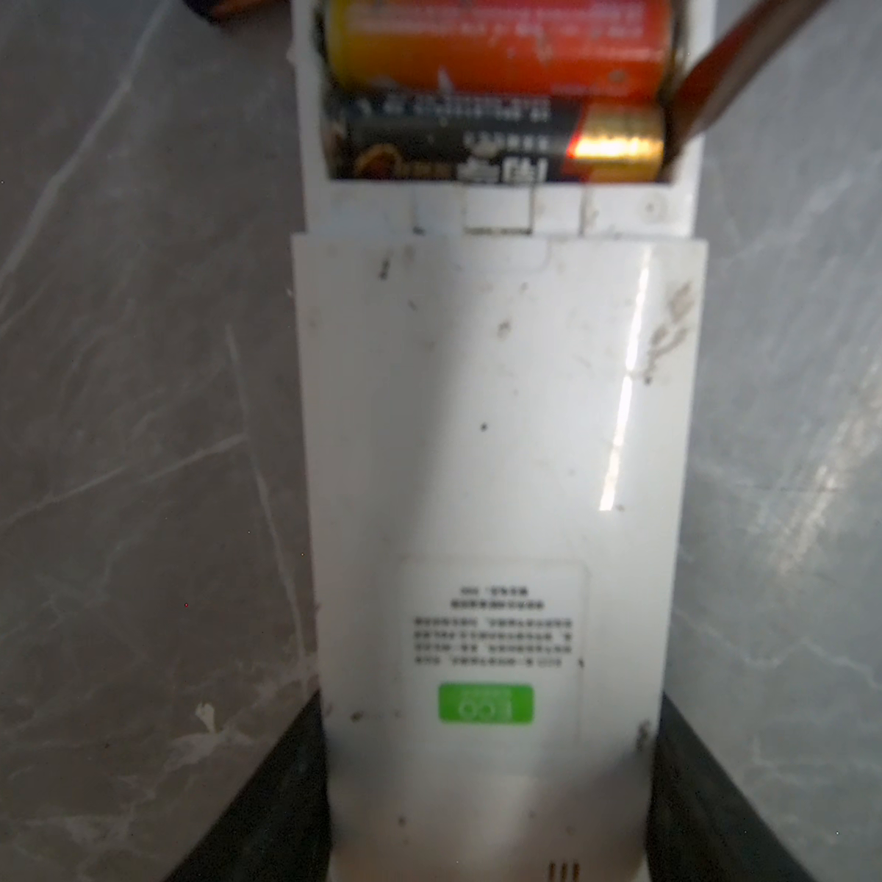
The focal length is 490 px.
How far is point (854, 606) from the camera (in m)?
0.08
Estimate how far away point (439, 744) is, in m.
0.08
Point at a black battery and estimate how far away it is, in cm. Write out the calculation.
Location: (474, 145)
Edge pixels: (324, 134), (664, 145)
Size in pixels = sqrt((664 - 324)^2 + (145 - 134)^2) = 340 px
True size ≈ 4.4 cm
Depth = focal length * true size / size in pixels = 490 * 4.4 / 340 = 6.3 cm
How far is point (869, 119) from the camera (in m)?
0.07
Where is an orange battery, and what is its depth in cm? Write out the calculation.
Location: (500, 46)
Edge pixels: (324, 50), (675, 50)
Size in pixels = 675 - 324 = 351 px
True size ≈ 4.4 cm
Depth = focal length * true size / size in pixels = 490 * 4.4 / 351 = 6.1 cm
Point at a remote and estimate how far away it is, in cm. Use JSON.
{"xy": [488, 420], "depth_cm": 6.8}
